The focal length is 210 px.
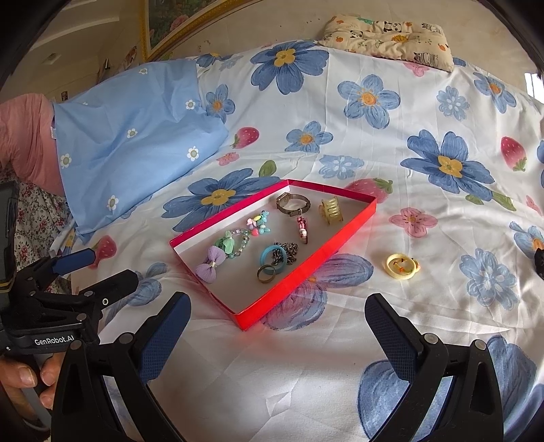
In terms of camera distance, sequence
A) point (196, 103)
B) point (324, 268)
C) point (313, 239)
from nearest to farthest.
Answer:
point (324, 268)
point (313, 239)
point (196, 103)

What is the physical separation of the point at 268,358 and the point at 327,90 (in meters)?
0.633

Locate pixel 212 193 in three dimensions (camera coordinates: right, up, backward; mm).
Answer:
(-157, 95, -493)

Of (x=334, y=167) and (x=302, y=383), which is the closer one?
(x=302, y=383)

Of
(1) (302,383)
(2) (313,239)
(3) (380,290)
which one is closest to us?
(1) (302,383)

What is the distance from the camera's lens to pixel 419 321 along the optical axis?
14.5 centimetres

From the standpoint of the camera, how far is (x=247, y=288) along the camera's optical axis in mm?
235

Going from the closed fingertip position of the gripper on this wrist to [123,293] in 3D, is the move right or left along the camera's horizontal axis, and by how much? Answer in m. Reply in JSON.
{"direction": "left", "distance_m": 0.119}

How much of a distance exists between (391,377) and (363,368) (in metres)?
0.024

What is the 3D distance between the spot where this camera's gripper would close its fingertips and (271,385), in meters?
0.072

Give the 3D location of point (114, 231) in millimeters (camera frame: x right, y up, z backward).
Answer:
(-425, 4, -431)

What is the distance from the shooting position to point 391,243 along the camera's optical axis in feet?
0.822

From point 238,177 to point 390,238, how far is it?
1.333 ft

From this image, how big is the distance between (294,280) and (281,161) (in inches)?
16.32

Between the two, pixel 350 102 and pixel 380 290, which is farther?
pixel 350 102

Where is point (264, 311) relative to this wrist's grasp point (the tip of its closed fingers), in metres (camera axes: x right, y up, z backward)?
(-0.012, -0.039, -0.060)

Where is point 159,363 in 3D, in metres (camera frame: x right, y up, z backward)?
(-0.047, -0.053, -0.062)

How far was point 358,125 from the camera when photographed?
50.1cm

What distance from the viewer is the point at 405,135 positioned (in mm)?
449

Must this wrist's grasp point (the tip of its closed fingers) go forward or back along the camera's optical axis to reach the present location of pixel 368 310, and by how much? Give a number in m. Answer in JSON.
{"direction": "back", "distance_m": 0.031}

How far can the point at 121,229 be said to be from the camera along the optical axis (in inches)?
17.01

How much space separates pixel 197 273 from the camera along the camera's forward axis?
25.7cm

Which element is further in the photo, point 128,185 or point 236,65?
point 236,65

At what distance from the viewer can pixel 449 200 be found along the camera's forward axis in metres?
0.289

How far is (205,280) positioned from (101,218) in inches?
18.98

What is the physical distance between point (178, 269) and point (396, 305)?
277 mm

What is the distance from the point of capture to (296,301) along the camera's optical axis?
0.662 feet
